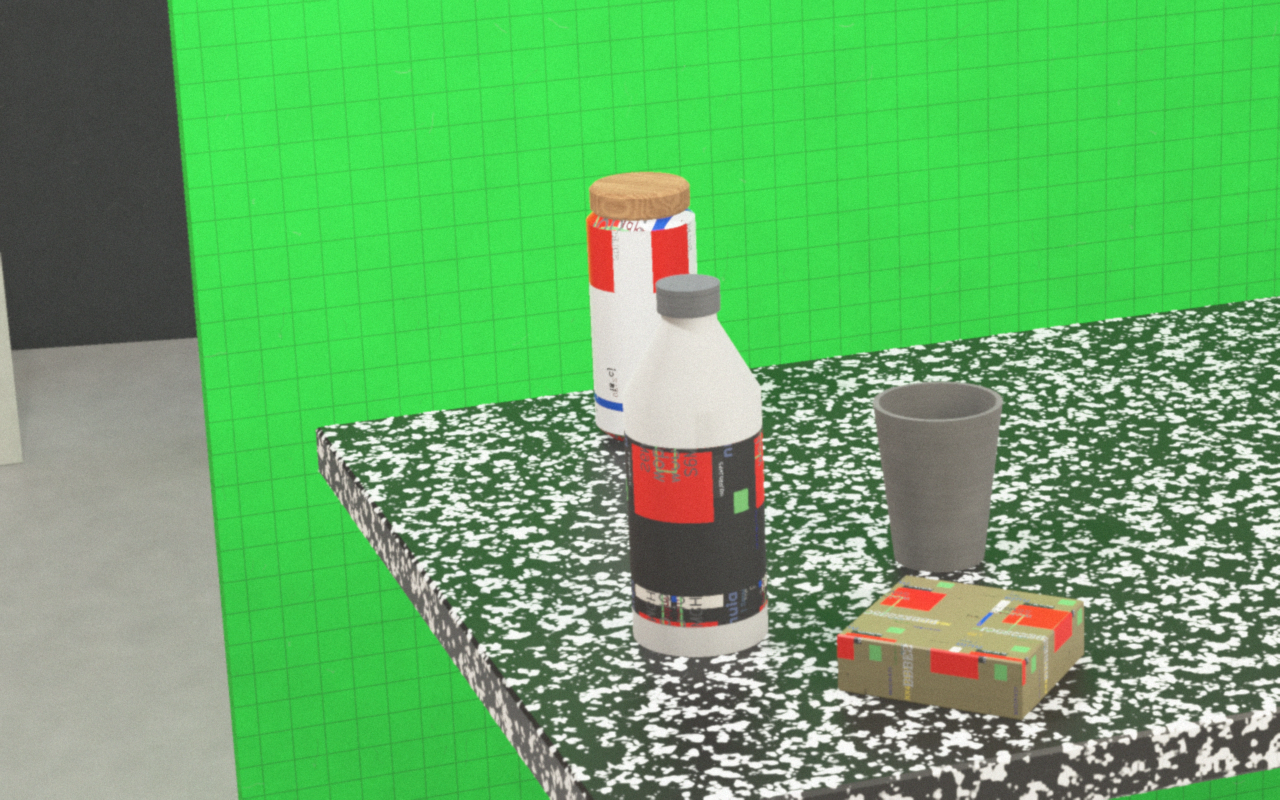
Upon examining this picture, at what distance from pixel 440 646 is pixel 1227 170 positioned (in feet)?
2.287

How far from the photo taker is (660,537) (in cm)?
145.2

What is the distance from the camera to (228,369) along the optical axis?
2151mm

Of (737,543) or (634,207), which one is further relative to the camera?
(634,207)

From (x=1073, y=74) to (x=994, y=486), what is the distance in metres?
0.689

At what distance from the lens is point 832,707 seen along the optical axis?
4.600 feet

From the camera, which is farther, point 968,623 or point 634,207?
point 634,207

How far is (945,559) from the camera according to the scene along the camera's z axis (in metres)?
1.554

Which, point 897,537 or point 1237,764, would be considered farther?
point 897,537

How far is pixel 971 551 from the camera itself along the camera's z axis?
155.8 centimetres

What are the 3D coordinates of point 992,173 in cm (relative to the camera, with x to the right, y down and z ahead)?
(26.1, -16.8, 229.0)

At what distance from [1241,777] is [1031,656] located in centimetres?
119.2

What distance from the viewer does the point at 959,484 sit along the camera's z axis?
1.538 metres

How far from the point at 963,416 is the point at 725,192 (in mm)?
676

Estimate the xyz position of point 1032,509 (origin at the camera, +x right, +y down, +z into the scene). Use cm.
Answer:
(20.8, 5.8, 163.9)

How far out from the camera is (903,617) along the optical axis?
1427 millimetres

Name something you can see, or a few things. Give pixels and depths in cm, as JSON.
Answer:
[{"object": "bottle", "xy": [695, 482], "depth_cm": 143.8}, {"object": "cup", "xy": [938, 470], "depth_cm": 153.3}]

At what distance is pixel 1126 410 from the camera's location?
1.790m
